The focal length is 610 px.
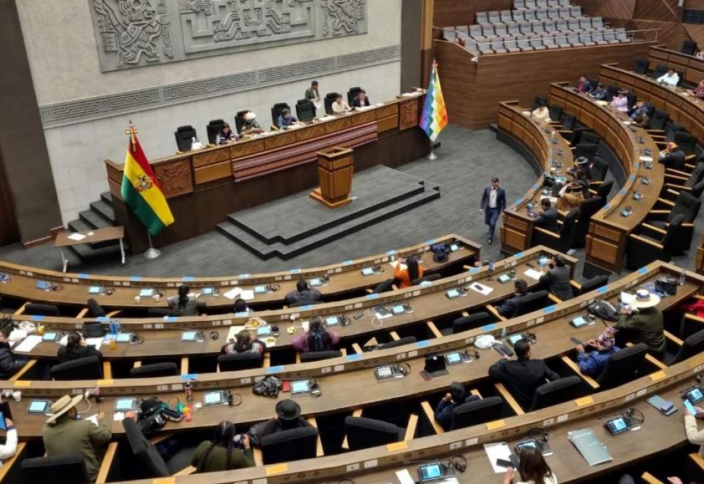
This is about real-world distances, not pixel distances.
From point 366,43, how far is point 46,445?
11.6m

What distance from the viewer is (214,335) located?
6070 mm

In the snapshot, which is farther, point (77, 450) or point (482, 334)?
point (482, 334)

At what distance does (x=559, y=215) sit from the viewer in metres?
8.85

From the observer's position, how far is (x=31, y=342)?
5.96m

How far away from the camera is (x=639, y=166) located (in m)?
9.86

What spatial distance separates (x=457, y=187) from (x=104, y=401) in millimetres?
8016

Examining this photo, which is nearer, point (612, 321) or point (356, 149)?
point (612, 321)

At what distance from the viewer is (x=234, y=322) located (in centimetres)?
623

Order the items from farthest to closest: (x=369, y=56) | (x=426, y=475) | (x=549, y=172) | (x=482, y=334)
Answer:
(x=369, y=56)
(x=549, y=172)
(x=482, y=334)
(x=426, y=475)

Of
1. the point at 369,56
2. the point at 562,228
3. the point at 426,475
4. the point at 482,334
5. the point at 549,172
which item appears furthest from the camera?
the point at 369,56

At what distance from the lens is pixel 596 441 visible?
4242 millimetres

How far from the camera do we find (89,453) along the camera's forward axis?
4262 mm

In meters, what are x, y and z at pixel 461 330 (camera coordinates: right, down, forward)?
(1.07, 0.87, 6.02)

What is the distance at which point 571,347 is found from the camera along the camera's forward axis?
219 inches

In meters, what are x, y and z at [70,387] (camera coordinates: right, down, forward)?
(-2.28, 1.17, 4.96)

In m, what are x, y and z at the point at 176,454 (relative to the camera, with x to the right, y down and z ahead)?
(-1.37, 1.66, 4.79)

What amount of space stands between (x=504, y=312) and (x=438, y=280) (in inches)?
37.0

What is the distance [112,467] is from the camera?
4.43m

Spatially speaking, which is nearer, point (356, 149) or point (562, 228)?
point (562, 228)

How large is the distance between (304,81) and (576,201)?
6453mm

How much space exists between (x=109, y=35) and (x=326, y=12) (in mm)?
4754

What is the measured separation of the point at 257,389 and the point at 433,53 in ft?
40.5
